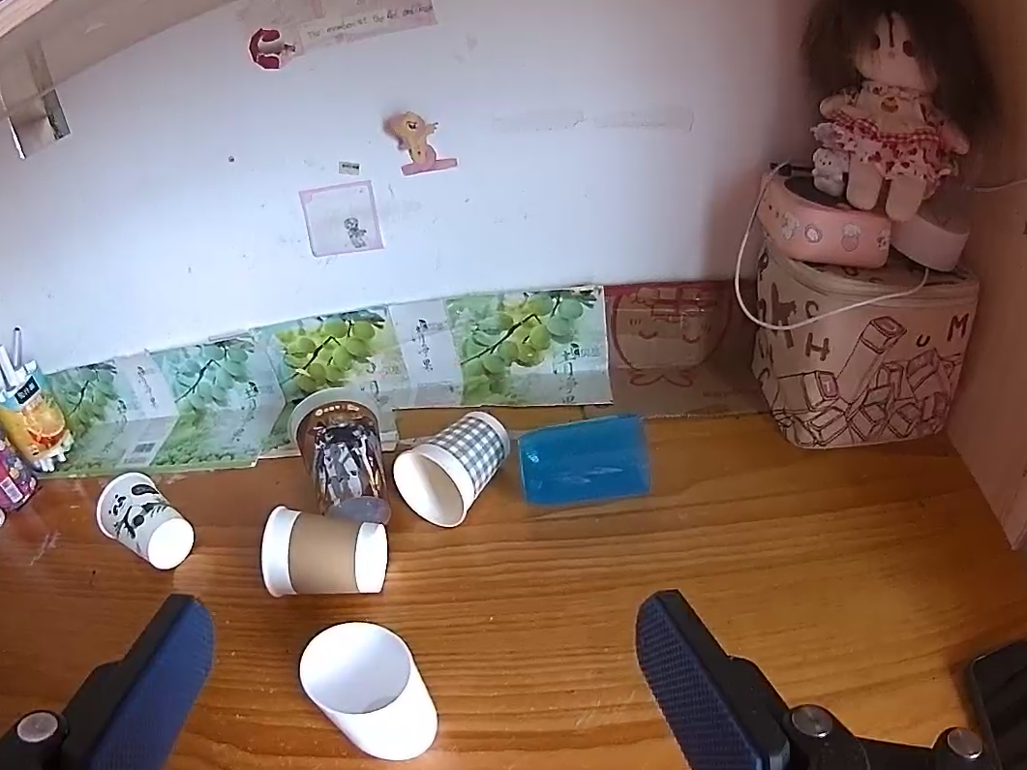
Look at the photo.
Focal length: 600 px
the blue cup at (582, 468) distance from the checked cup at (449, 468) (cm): 10.5
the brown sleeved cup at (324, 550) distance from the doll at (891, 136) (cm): 54.6
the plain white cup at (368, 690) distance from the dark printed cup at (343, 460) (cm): 21.9
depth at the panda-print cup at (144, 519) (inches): 19.9
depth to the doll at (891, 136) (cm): 30.7
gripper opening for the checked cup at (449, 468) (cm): 6.2
